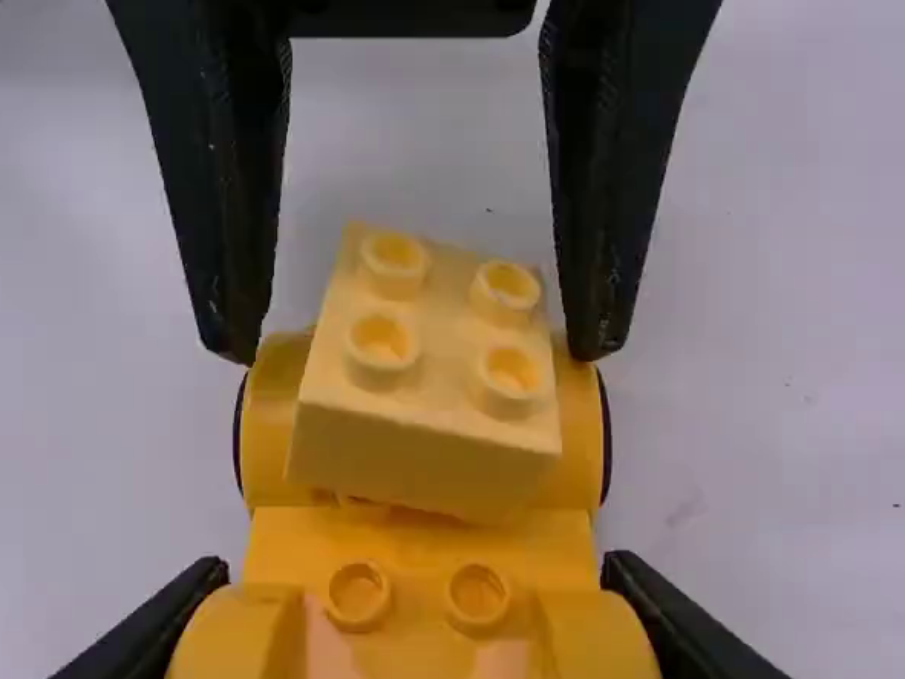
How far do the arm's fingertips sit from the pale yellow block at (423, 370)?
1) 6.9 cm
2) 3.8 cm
2
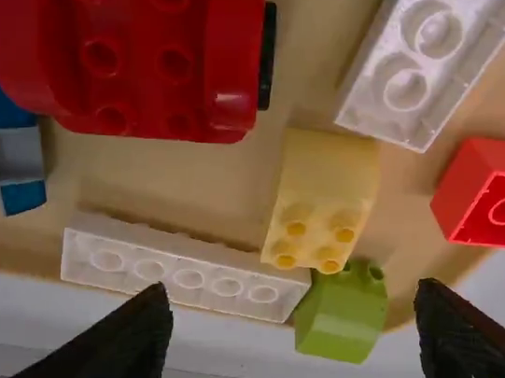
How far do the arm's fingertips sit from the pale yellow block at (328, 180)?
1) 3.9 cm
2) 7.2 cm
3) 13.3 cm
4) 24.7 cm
1
